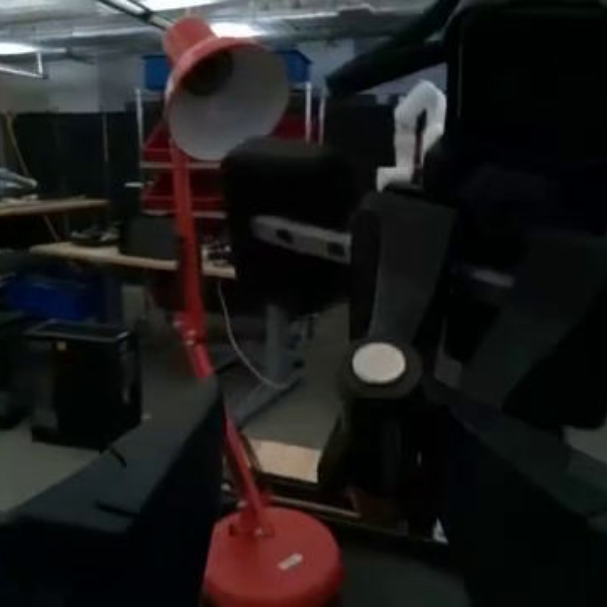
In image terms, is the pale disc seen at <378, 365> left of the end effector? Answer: No.
